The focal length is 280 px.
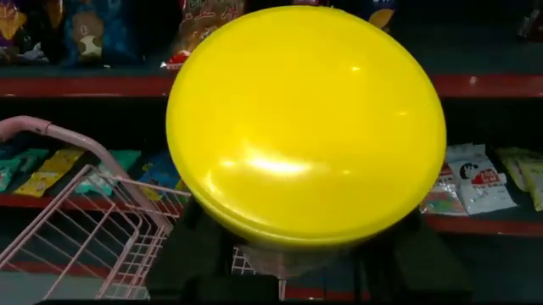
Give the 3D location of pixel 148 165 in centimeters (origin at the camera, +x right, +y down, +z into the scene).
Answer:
(-42.4, 2.1, 96.3)

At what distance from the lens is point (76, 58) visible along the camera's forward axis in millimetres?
630

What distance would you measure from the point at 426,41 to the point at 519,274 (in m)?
0.981

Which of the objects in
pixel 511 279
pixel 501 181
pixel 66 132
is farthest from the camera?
pixel 511 279

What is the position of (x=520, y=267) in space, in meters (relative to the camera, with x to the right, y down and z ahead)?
(0.951, 0.406, 1.040)

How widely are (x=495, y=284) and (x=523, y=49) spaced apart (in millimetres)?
850

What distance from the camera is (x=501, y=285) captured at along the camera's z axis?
39.31 inches

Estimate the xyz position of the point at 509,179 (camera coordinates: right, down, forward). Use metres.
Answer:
(0.740, 0.059, 0.842)

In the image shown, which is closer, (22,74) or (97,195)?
(22,74)

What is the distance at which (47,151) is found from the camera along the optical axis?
111.8 cm

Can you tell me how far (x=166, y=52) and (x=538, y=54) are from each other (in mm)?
816

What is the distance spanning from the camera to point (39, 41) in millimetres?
662

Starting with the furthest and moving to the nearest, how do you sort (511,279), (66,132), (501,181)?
(511,279) > (501,181) > (66,132)

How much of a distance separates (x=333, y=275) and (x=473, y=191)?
561mm

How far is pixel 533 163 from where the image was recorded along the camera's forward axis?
33.58 inches

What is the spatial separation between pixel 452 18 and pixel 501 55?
0.197 metres

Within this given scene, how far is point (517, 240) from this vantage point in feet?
3.523

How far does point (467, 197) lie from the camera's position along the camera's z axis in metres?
0.771

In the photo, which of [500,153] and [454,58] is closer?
[454,58]

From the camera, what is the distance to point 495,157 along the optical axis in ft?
2.972

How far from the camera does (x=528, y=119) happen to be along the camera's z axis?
2.844ft

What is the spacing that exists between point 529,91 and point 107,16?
0.853 m

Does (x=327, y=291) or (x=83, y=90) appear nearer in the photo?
(x=83, y=90)
